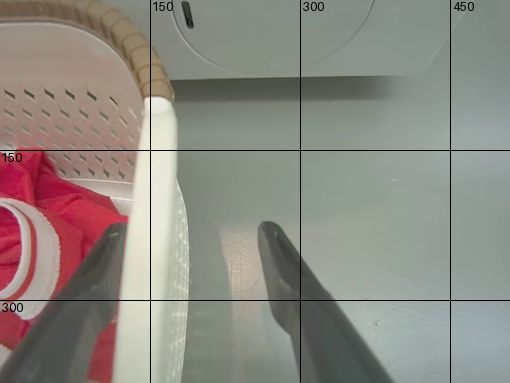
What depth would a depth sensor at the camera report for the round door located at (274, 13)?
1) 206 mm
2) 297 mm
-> 1)
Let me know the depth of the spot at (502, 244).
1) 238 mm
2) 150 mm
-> 1)
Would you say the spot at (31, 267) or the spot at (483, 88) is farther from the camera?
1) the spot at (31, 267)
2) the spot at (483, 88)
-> 2)
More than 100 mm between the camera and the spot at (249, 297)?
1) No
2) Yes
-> 2)
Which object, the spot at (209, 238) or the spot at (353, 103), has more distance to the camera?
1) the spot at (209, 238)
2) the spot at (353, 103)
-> 2)
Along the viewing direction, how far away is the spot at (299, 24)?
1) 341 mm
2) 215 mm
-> 2)
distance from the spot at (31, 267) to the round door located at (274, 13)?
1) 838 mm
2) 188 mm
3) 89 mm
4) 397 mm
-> 2)
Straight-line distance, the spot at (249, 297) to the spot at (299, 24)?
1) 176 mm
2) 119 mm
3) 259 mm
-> 1)
